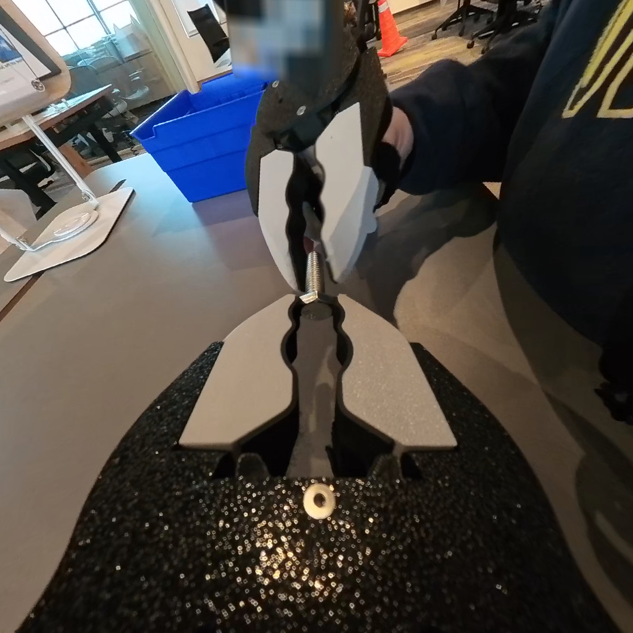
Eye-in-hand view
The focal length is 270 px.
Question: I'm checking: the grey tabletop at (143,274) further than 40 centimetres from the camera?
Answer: no

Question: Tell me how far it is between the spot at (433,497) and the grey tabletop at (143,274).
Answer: Best guess: 36.4 centimetres.

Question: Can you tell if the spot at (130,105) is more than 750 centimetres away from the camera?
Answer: no

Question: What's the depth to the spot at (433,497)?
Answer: Depth: 5.1 centimetres.

